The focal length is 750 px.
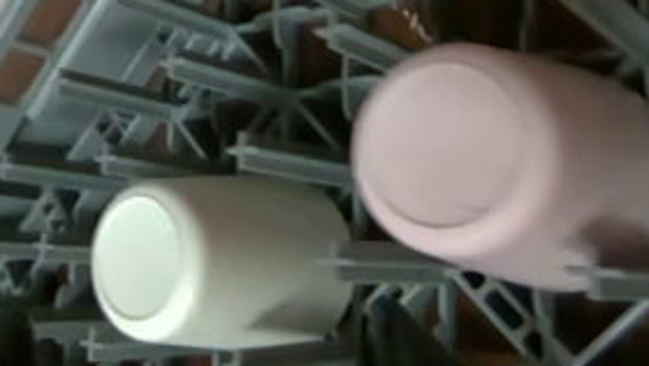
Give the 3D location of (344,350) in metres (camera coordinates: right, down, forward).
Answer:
(0.006, 0.065, 0.311)

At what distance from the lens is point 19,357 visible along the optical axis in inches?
3.27

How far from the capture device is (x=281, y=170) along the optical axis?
11.34 inches

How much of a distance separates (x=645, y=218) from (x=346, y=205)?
4.80 inches

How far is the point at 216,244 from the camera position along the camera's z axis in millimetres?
258

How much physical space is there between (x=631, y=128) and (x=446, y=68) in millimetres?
62

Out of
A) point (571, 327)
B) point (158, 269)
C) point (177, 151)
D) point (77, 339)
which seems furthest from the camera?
point (77, 339)

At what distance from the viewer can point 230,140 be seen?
0.37 metres

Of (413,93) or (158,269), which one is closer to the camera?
(413,93)

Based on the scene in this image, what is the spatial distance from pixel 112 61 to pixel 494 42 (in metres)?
0.21

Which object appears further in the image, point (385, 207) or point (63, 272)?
point (63, 272)

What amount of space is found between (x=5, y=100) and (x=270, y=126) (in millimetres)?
150

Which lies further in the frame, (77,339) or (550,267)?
(77,339)

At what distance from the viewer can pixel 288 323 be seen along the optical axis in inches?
11.46

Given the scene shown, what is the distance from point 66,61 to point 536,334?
25.8 cm

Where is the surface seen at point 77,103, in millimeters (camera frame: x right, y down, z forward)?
(-140, -45, 410)

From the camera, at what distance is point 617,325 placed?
271 millimetres

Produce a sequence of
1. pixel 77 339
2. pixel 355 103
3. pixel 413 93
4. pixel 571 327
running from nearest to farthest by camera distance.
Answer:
pixel 413 93
pixel 571 327
pixel 355 103
pixel 77 339

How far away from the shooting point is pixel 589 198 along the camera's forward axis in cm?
21.0

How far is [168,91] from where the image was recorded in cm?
39.3

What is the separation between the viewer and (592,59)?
0.28 m

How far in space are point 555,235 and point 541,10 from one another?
0.376ft

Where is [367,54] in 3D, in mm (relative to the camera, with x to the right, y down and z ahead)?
(14, -46, 271)
